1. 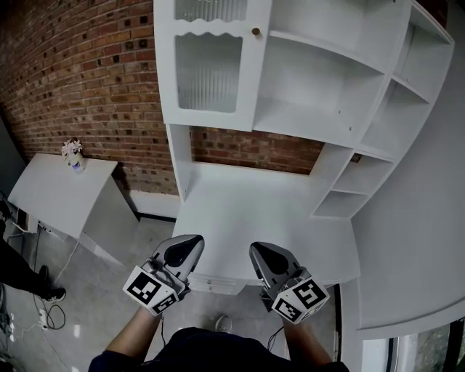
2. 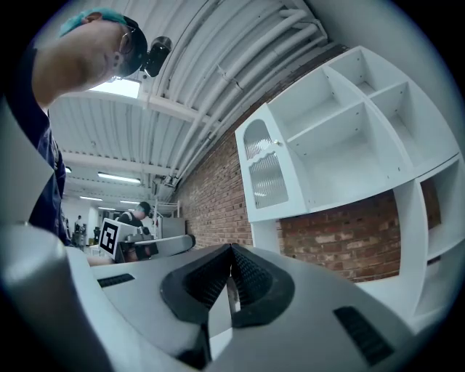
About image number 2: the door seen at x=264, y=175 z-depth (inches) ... 21.4
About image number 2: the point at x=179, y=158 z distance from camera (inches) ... 73.9
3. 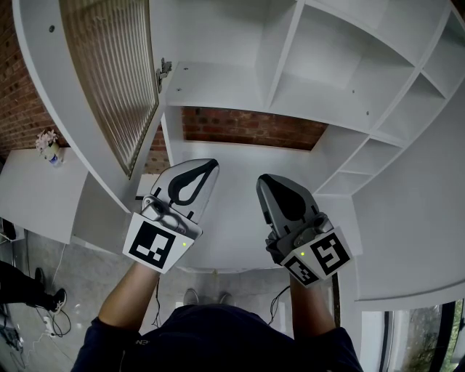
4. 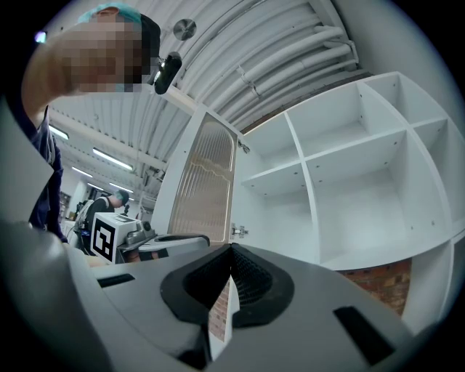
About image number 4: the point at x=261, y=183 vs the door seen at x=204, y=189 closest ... door seen at x=204, y=189
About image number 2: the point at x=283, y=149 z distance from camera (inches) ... 17.7
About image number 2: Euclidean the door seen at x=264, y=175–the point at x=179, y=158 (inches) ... 71.8
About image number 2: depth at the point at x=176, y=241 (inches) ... 6.4
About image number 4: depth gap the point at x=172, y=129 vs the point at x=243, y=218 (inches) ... 48.6
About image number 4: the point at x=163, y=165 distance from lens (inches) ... 102.8
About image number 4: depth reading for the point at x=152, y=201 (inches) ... 93.0
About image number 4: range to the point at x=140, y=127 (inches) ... 61.1
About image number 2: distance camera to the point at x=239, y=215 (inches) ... 42.6
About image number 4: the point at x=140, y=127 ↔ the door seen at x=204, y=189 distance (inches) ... 92.7
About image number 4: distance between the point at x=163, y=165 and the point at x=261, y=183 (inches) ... 116.6
